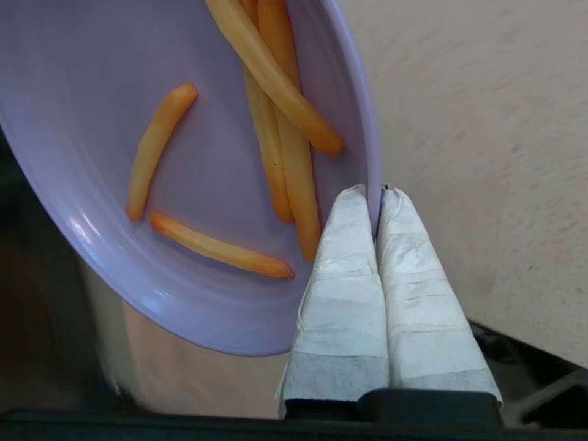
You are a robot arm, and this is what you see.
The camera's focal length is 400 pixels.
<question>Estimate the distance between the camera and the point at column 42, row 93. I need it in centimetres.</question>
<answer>19.7cm</answer>
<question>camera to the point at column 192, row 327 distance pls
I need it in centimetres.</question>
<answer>20.0cm</answer>
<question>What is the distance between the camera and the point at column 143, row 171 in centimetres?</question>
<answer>20.2cm</answer>
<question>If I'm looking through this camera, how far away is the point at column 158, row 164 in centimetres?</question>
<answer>20.6cm</answer>
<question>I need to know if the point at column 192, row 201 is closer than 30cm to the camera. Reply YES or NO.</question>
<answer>YES</answer>
